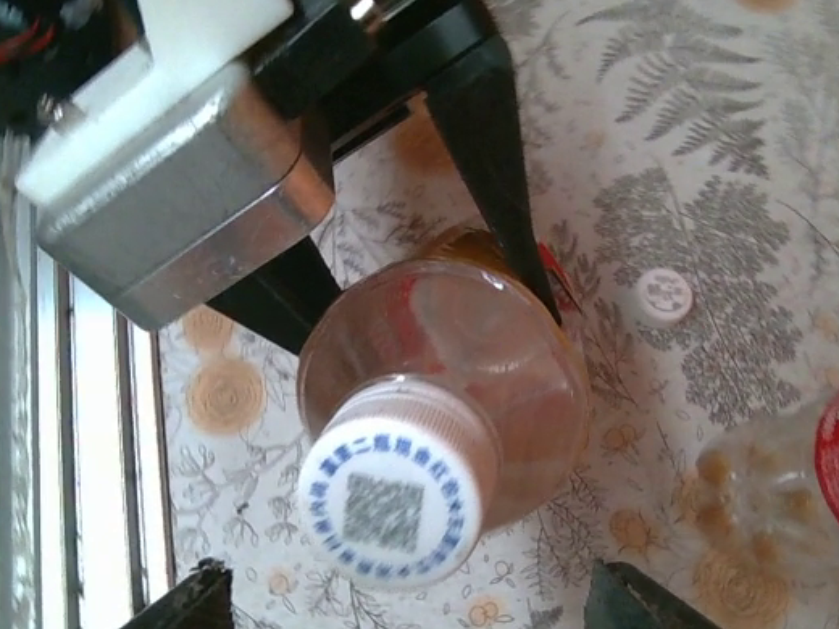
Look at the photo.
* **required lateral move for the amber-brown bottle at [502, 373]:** right
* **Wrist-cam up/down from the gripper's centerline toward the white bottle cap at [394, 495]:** up
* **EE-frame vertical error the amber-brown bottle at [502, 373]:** 1.7 cm up
